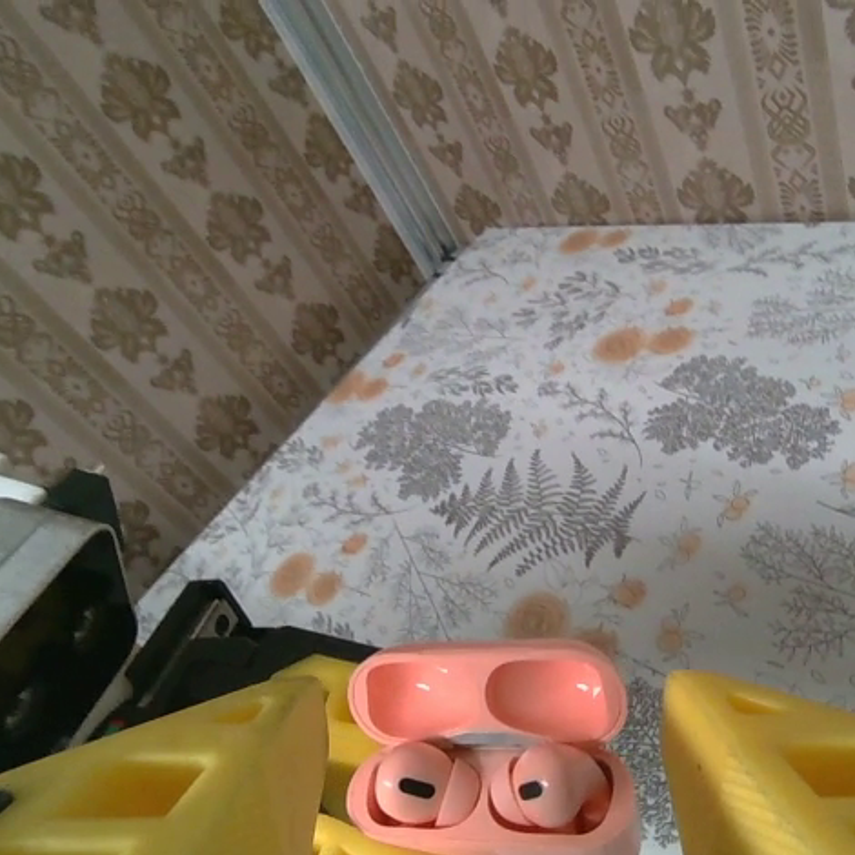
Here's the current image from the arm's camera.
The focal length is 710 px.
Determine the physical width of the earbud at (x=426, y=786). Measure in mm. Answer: 21 mm, roughly.
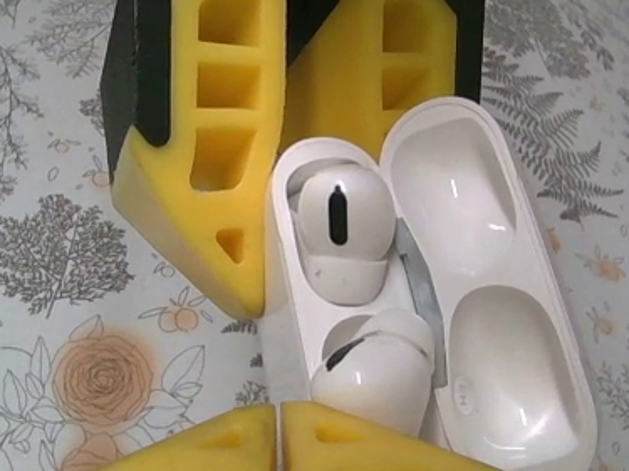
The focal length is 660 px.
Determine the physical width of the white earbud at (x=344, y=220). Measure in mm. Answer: 14 mm, roughly.
